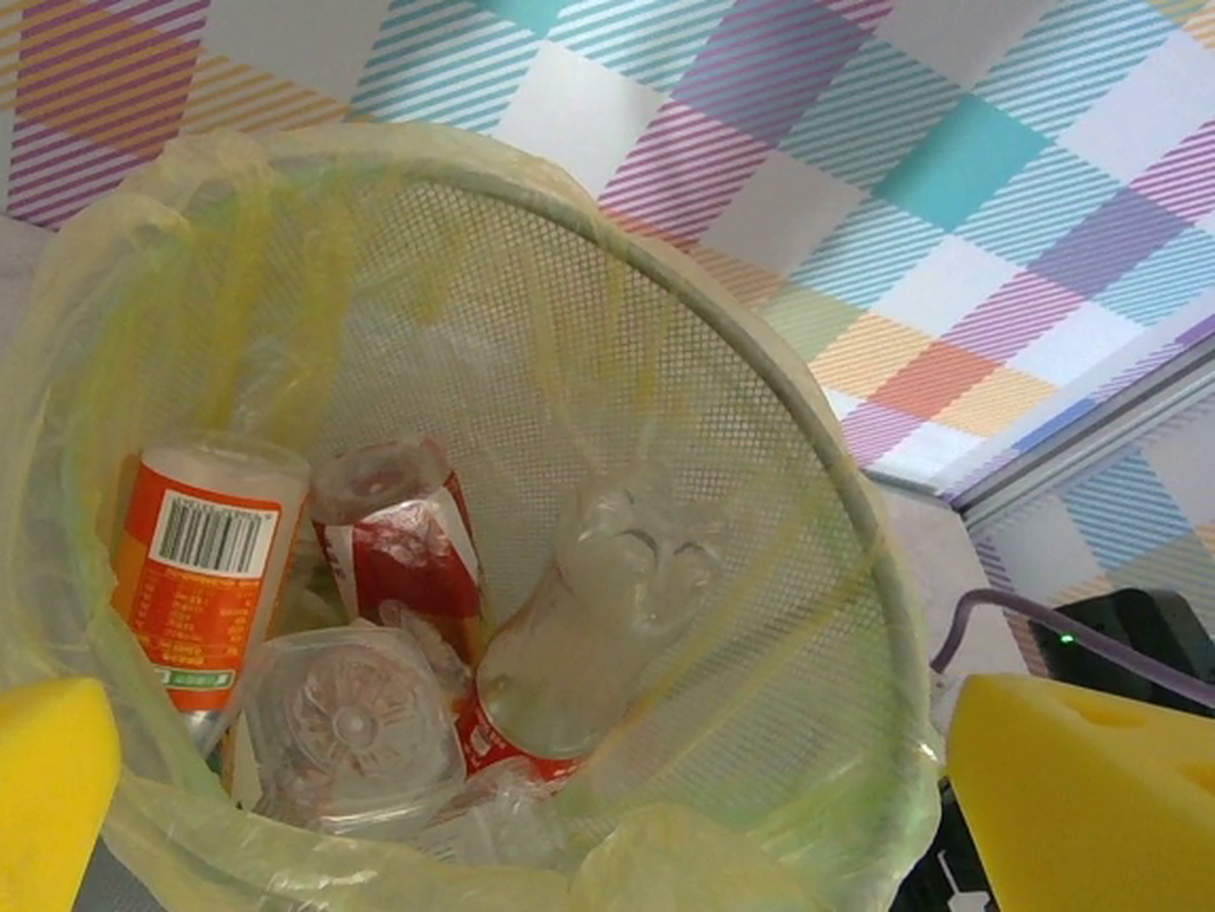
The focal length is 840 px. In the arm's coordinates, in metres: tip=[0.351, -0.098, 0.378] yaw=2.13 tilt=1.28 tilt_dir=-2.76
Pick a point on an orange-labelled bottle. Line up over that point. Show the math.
Orange-labelled bottle: pixel (198, 573)
Going straight down, the gripper lands at: (324, 880)
Gap right in the picture ≈ -0.026 m
Gap up in the picture ≈ 0.107 m
Picture right, in the arm's axes = (cos(yaw), sin(yaw)) = (cos(2.13), sin(2.13)) = (-0.531, 0.848)
Picture up, in the arm's axes = (-sin(yaw), cos(yaw)) = (-0.848, -0.531)
Move = gap right × picture right + gap up × picture up = -0.026 × (-0.531, 0.848) + 0.107 × (-0.848, -0.531) = (-0.077, -0.079) m
Goal = tip + move = (0.351, -0.098) + (-0.077, -0.079) = (0.274, -0.177) m
Distance to move = √((-0.077)² + (-0.079)²) = 0.110 m
Lined up to begin with (within 0.02 m)? 0.110 ≥ 0.02, so no
